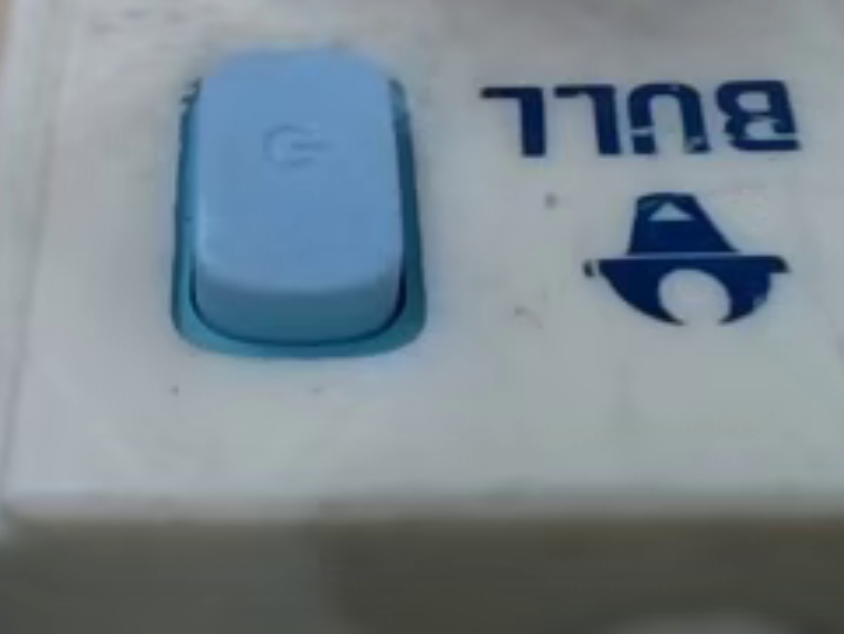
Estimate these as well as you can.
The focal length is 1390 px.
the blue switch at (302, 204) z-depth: 73 millimetres
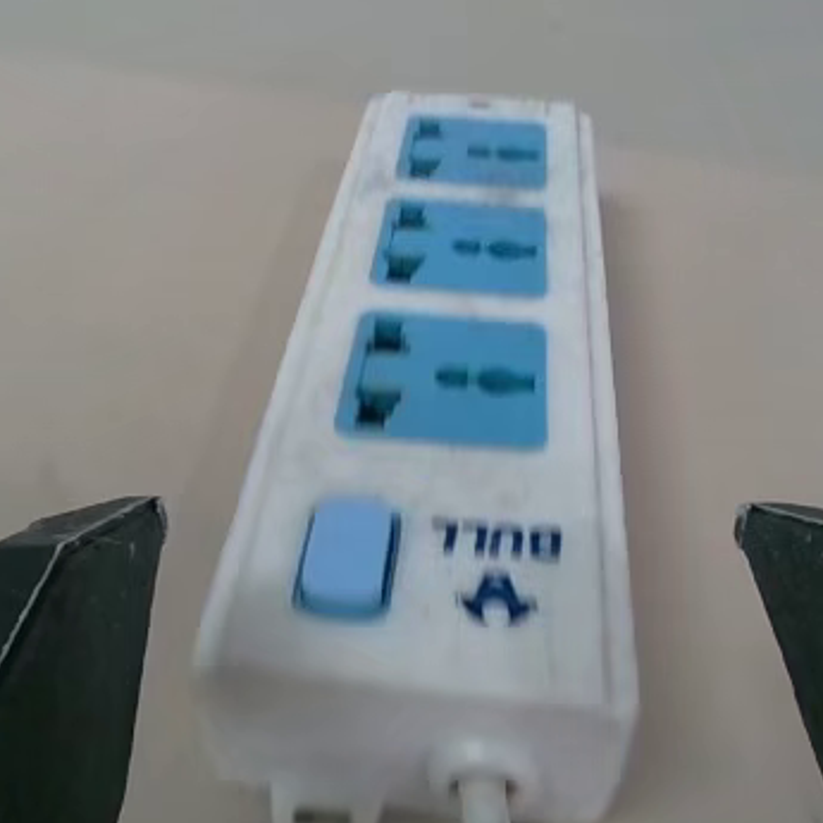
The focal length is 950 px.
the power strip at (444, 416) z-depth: 153 millimetres
